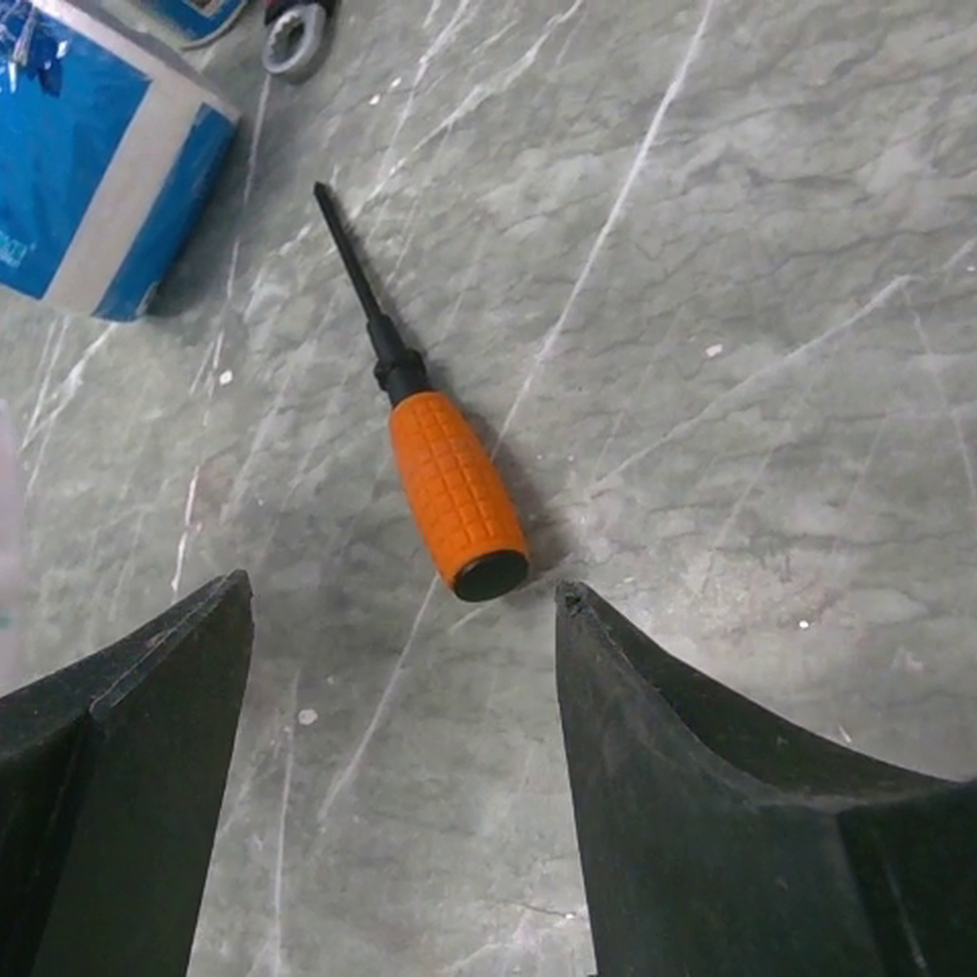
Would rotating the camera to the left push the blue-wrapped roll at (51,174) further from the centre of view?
No
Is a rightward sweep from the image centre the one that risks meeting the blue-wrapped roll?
No
